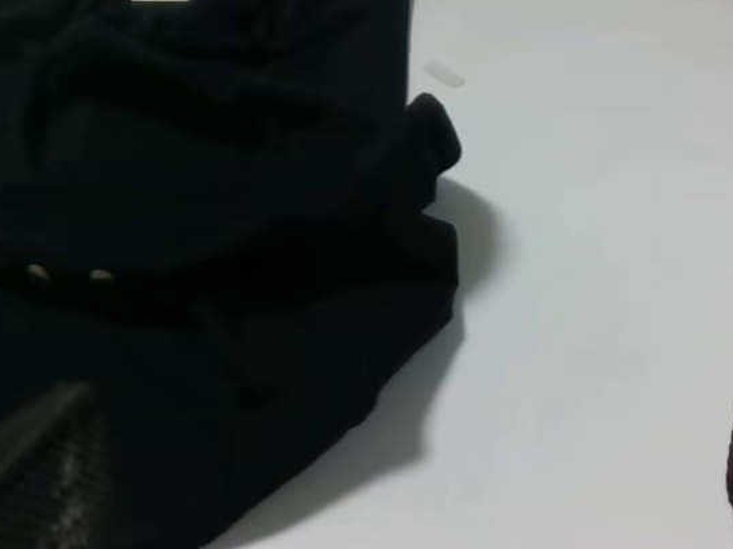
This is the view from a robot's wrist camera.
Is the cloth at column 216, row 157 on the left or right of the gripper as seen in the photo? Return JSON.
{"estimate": "left"}

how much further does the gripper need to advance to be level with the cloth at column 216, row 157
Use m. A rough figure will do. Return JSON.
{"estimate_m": 0.35}

